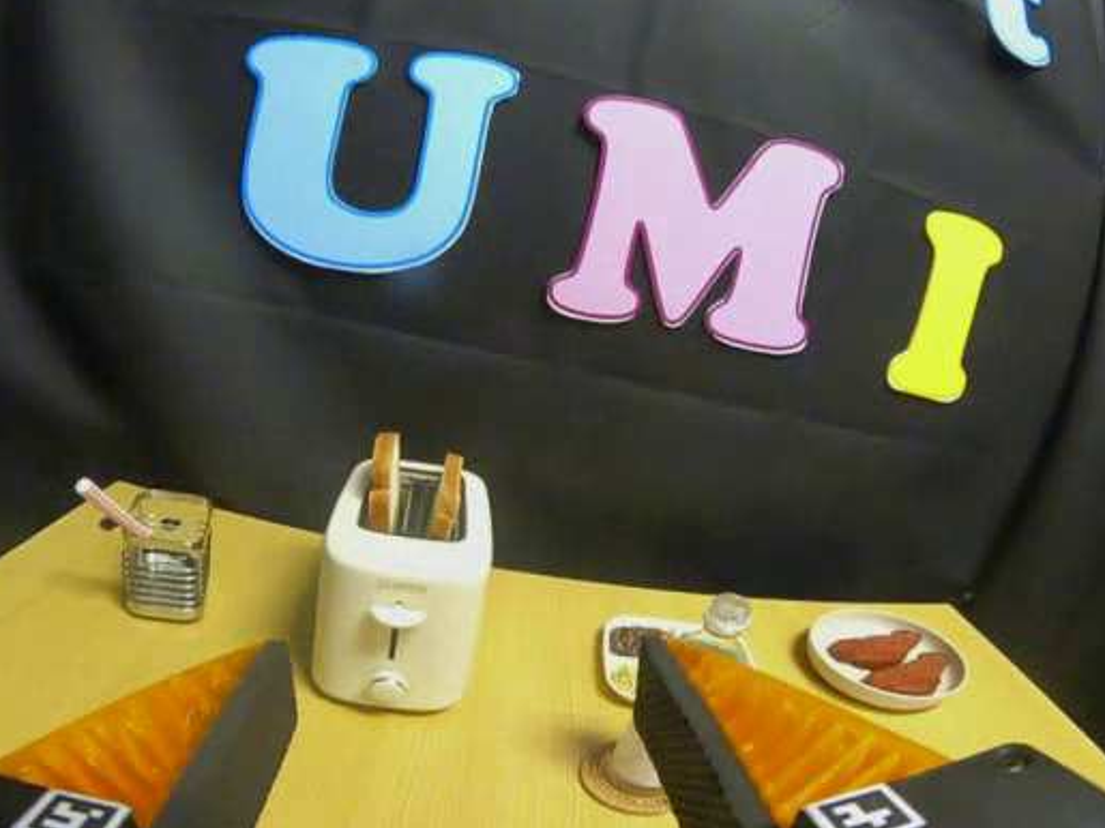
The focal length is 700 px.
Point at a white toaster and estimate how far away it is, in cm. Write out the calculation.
Location: (400, 580)
Edges: (321, 576), (483, 596)
Size in pixels = √((483 - 321)² + (596 - 576)²) = 163 px
Actual size ≈ 11.3 cm
Distance from the camera = focal length × actual size / size in pixels = 700 × 11.3 / 163 = 48.5 cm
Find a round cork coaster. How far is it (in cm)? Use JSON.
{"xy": [608, 790], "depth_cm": 41.8}
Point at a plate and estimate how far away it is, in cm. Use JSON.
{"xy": [848, 623], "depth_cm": 68.9}
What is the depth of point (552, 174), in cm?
81.0
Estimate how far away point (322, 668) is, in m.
0.48
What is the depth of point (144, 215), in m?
0.76
